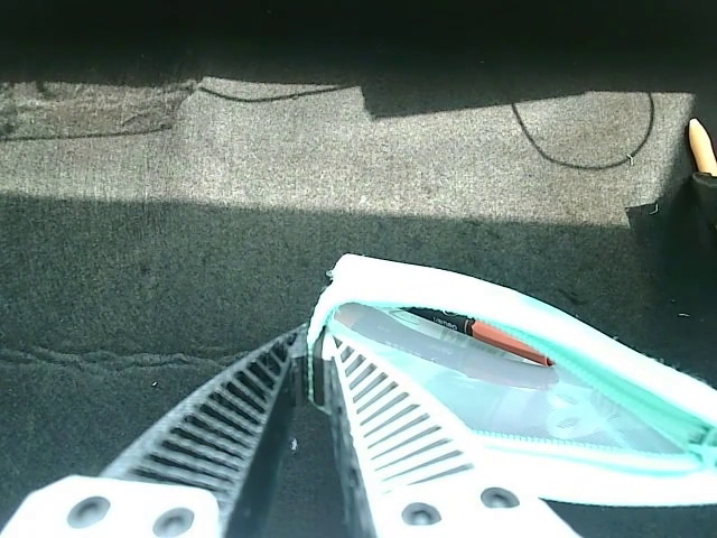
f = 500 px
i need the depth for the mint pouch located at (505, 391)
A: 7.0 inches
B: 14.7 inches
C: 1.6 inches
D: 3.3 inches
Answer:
A: 7.0 inches
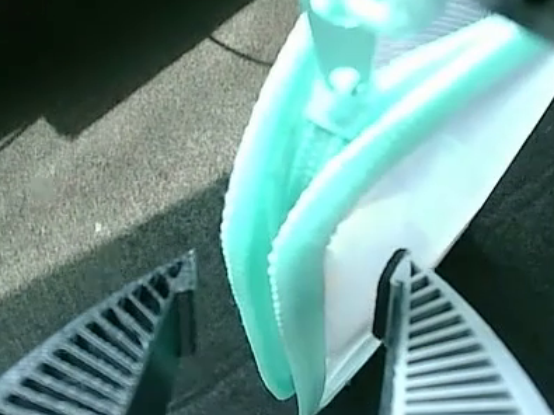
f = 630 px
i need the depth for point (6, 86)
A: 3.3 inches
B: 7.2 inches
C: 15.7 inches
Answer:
C: 15.7 inches
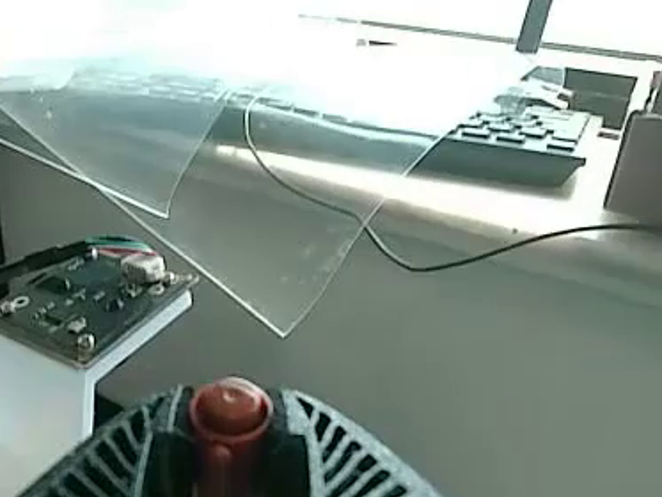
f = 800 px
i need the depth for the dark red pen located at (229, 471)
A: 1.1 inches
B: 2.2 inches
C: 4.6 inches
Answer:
C: 4.6 inches
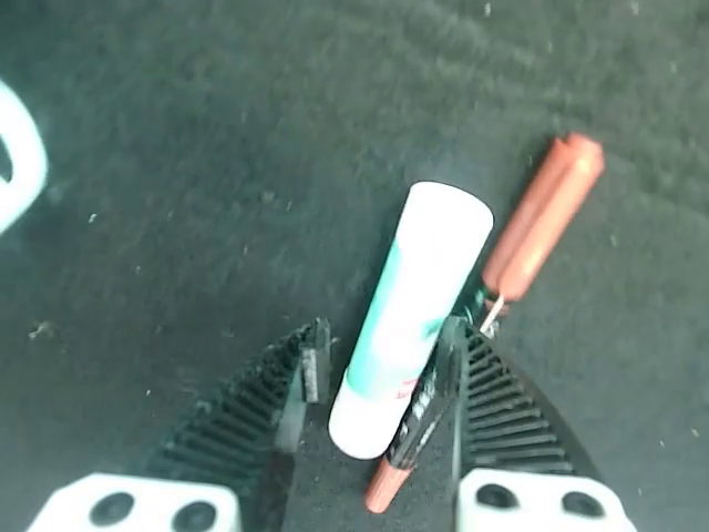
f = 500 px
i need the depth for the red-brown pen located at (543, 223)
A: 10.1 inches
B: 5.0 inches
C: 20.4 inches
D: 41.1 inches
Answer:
B: 5.0 inches
